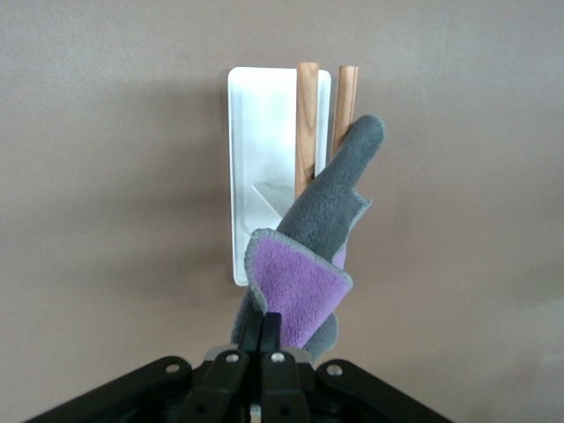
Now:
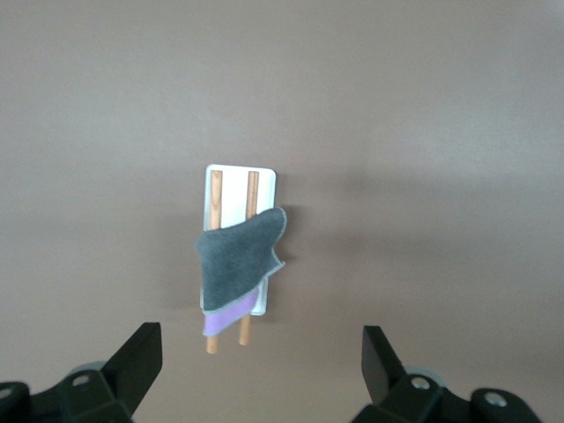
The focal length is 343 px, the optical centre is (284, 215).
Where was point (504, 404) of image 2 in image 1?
on the gripper
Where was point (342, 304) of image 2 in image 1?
[404, 243]
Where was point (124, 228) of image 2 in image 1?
[99, 187]
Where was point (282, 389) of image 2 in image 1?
[336, 351]
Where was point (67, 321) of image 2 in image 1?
[25, 344]
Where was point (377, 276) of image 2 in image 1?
[443, 203]
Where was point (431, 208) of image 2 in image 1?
[506, 112]
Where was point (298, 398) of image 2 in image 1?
[353, 356]
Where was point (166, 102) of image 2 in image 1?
out of view
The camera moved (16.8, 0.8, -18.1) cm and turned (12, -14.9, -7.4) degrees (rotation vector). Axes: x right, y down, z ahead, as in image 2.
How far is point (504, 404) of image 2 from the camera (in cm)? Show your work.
Same point in image 1: it moves with the camera, so can't triangulate
Depth by eye: about 9.5 cm
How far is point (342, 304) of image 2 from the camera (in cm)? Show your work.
Same point in image 1: (404, 243)
Lens distortion: small
With the camera's turn undone = (404, 243) rotated by (-12, 14.9, 7.4) degrees = (515, 353)
Disparity in x = 515 - 342 = 173 px
Pixels from centre = 515 - 284 = 231 px
Depth = (focal length * move right - pixels from centre * move ahead) / disparity = (343 * 16.8 - 231 * (-18.1)) / 173 = (5762.4 - (-4181.1)) / 173 = 9943.5 / 173 = 57.5 cm
